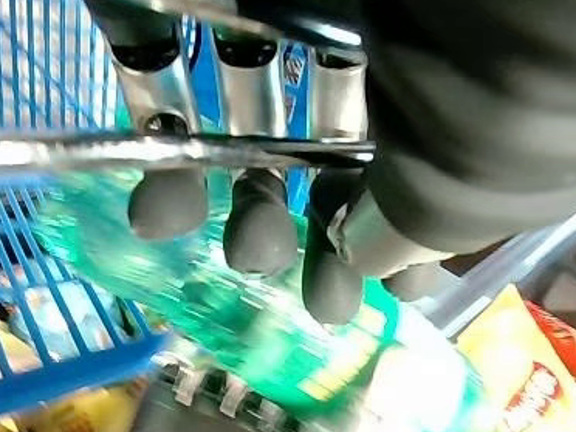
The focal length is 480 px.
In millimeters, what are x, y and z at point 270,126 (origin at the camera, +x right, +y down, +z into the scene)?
(-5, -23, 128)

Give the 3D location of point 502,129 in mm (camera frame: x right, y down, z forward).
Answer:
(25, -10, 60)

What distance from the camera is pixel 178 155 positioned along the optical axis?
0.100 meters

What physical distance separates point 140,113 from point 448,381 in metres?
0.146

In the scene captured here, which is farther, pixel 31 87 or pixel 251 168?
pixel 31 87

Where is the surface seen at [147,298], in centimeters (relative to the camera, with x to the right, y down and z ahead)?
(-5.3, 3.1, 17.8)

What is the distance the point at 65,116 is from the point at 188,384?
0.288 metres

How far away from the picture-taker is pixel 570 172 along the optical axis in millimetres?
64

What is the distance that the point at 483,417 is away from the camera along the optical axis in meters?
0.195

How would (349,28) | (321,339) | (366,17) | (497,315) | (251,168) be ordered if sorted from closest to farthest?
(366,17) → (349,28) → (251,168) → (321,339) → (497,315)

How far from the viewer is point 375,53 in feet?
0.219

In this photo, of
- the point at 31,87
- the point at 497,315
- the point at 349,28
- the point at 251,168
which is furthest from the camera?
the point at 497,315

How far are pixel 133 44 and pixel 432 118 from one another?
0.223 ft

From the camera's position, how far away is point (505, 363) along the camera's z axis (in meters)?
0.469

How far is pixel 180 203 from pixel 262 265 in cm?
2.4

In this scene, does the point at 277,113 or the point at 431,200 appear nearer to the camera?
the point at 431,200

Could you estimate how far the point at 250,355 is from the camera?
17.2 cm

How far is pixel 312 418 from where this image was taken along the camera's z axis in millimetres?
179

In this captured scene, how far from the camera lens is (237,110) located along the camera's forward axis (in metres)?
0.130

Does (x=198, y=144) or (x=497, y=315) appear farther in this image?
(x=497, y=315)

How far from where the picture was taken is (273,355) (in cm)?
17.0

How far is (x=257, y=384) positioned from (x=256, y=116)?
10.2 cm

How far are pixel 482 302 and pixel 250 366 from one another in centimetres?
39.5
